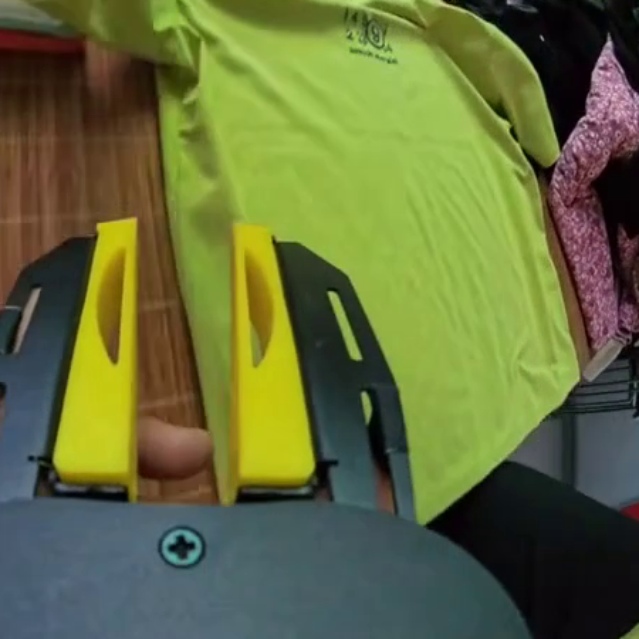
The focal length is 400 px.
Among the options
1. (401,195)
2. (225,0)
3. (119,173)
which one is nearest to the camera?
(119,173)

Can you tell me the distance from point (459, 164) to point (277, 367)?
49.3 cm

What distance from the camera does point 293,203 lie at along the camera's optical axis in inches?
12.64

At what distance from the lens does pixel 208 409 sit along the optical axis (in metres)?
0.262

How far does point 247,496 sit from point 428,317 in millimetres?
359

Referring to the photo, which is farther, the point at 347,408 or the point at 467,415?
the point at 467,415

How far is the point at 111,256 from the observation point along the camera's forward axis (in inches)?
3.56

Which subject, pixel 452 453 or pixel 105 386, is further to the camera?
pixel 452 453

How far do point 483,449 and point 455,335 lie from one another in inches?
5.28

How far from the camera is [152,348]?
244 mm

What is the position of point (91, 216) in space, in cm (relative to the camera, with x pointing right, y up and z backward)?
(-14.5, 6.4, -22.2)

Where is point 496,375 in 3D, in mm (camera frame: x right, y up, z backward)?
(212, -71, -475)

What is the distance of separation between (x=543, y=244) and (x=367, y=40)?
401 mm

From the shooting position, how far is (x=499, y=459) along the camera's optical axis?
45.5cm

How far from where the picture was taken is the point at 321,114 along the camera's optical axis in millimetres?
355

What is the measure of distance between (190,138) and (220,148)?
0.024 metres

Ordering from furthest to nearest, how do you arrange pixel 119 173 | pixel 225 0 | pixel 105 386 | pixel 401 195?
pixel 401 195, pixel 225 0, pixel 119 173, pixel 105 386

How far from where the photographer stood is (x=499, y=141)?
0.558m

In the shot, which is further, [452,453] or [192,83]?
[452,453]

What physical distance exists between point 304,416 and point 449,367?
14.44 inches

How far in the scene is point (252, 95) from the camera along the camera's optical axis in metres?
0.309

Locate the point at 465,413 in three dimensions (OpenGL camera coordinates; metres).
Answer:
(0.157, -0.102, -0.428)

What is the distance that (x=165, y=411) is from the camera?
9.73 inches
